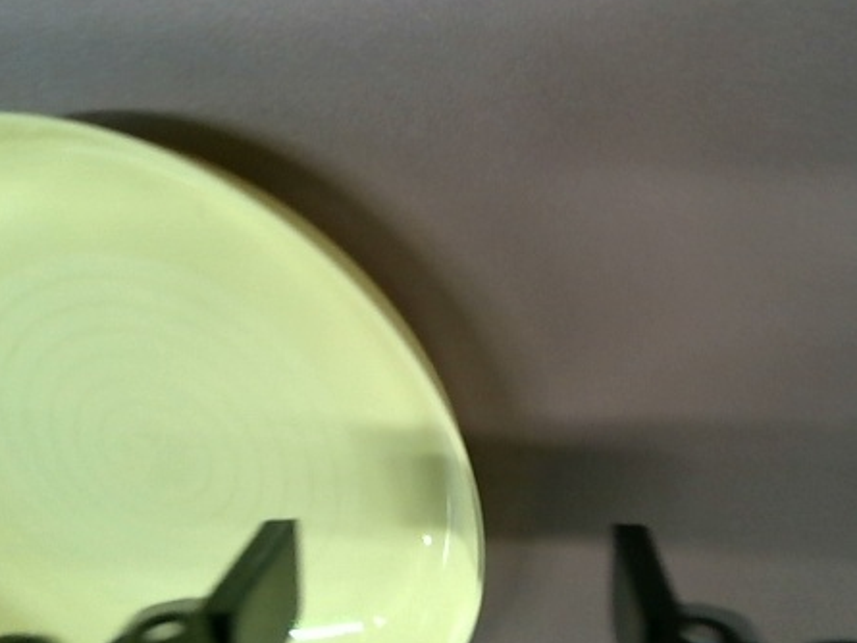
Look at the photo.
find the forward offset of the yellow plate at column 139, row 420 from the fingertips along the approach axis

2.8 cm

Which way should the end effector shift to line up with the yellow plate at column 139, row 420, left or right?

left

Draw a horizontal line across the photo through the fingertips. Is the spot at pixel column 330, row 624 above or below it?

below

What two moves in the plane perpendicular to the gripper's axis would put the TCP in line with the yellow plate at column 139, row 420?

left 8.3 cm, up 2.3 cm

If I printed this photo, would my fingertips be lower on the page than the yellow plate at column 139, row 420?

yes

